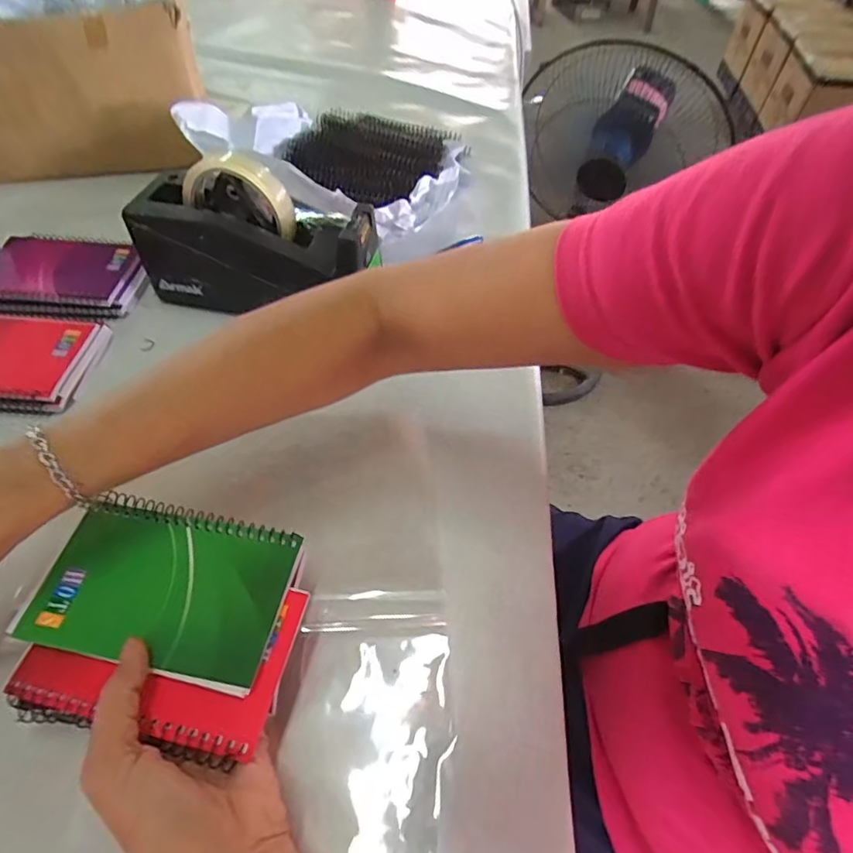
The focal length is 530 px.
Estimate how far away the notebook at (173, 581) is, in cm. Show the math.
Edge pixels: (52, 564), (279, 621)
Real span ≈ 12.8 cm
Apparent span = sqrt((279 - 52)^2 + (621 - 564)^2) = 234 px
Depth = focal length * real span / apparent span = 530 * 12.8 / 234 = 29.0 cm
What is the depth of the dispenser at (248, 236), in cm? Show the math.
Edge pixels: (152, 285), (372, 206)
Real span ≈ 19.9 cm
Apparent span = sqrt((372 - 152)^2 + (285 - 206)^2) = 234 px
Depth = focal length * real span / apparent span = 530 * 19.9 / 234 = 45.1 cm
